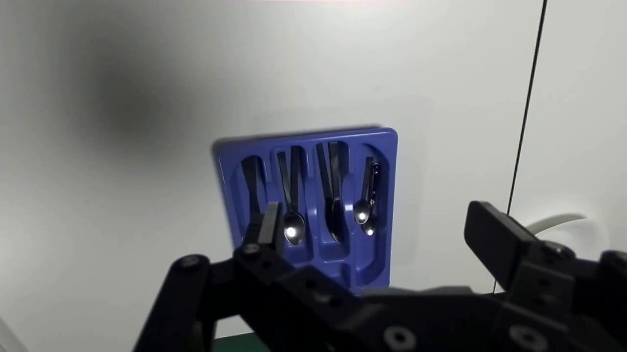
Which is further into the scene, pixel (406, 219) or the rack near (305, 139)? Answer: pixel (406, 219)
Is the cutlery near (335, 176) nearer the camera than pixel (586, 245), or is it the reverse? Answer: The cutlery near (335, 176) is closer.
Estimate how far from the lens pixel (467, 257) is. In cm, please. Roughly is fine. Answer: Looks like 72 centimeters.
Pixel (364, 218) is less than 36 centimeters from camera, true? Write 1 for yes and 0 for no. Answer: 0
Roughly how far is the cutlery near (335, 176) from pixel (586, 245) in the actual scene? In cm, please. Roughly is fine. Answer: I get 59 centimeters.
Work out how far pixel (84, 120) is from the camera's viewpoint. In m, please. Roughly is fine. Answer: Its depth is about 0.51 meters.
